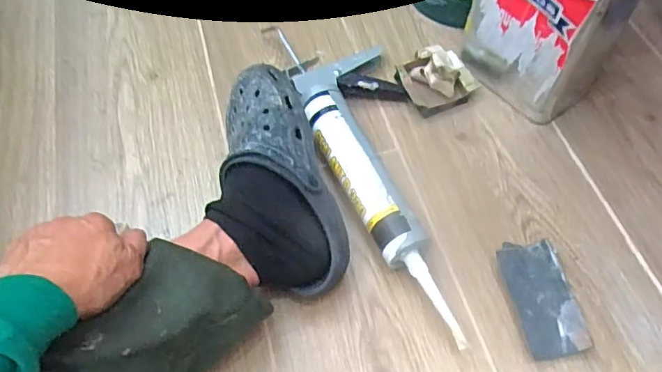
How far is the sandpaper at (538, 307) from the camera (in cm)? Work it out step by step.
Edges: (506, 241), (552, 359)
Actual size ~ 12.7 cm
Size in pixels = sqrt((552 - 506)**2 + (359 - 241)**2) = 127 px
Focal length ~ 540 px
Distance = focal length * actual size / size in pixels = 540 * 12.7 / 127 = 54.0 cm
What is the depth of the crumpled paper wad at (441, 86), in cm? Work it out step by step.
Edges: (418, 50), (460, 104)
Actual size ~ 8.9 cm
Size in pixels = sqrt((460 - 418)**2 + (104 - 50)**2) = 68 px
Distance = focal length * actual size / size in pixels = 540 * 8.9 / 68 = 70.7 cm
